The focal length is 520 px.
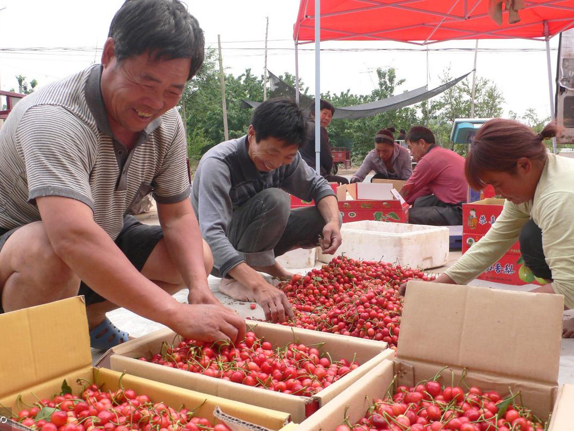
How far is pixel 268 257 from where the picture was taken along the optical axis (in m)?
3.08

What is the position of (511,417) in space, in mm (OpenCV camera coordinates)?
(510, 458, 1190)

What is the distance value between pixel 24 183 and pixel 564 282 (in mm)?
1857

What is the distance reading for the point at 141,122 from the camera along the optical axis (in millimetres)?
1582

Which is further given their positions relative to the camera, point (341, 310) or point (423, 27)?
point (423, 27)

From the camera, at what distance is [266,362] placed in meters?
1.45

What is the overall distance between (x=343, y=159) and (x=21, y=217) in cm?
1847

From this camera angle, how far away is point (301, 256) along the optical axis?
3.66 metres

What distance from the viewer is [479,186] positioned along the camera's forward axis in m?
2.02

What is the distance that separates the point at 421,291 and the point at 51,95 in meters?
1.23

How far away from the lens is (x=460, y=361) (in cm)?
134

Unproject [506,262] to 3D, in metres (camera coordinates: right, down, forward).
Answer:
(1.33, 0.28, 3.18)

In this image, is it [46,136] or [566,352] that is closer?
[46,136]

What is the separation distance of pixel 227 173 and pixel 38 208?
1287 mm

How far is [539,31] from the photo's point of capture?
22.9 feet

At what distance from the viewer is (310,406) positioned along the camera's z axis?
1.14m

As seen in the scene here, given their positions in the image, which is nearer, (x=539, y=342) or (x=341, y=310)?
(x=539, y=342)

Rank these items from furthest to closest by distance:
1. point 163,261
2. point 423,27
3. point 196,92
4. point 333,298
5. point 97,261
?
1. point 196,92
2. point 423,27
3. point 333,298
4. point 163,261
5. point 97,261

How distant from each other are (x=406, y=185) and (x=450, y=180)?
42cm

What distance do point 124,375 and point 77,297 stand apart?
24cm

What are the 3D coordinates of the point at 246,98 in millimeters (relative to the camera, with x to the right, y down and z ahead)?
(-1955, -5599, 24772)

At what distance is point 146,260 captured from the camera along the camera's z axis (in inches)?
76.1

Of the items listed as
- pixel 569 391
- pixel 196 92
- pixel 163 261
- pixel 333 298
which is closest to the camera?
pixel 569 391
